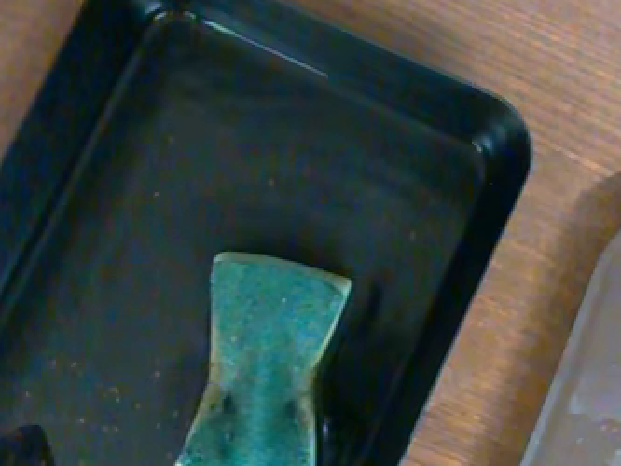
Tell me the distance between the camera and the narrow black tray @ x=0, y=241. Roughly 261 mm.
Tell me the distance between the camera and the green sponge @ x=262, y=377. Roughly 239 mm.
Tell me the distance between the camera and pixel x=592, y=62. Roughly 277 mm.
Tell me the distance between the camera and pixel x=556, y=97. Roughly 275 mm.
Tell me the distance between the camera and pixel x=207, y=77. Roughly 284 mm.
